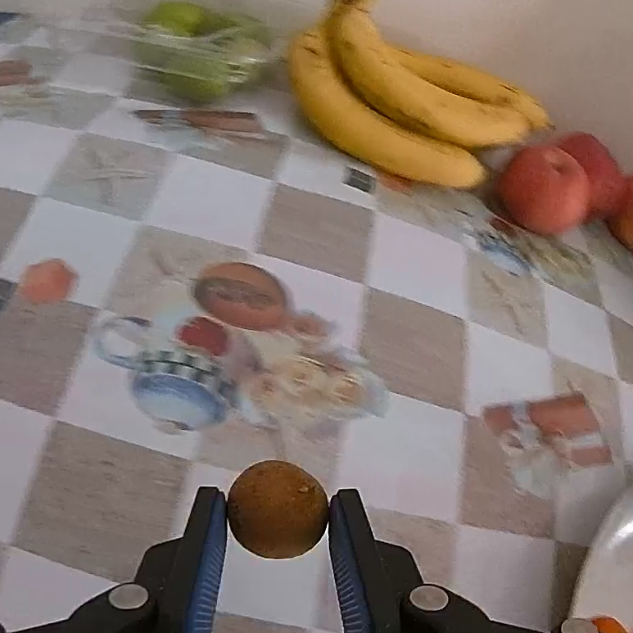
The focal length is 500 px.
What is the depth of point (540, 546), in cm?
23.4
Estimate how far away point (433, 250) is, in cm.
30.9
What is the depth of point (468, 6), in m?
0.33
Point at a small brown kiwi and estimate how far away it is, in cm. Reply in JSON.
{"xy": [273, 504], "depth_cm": 11.6}
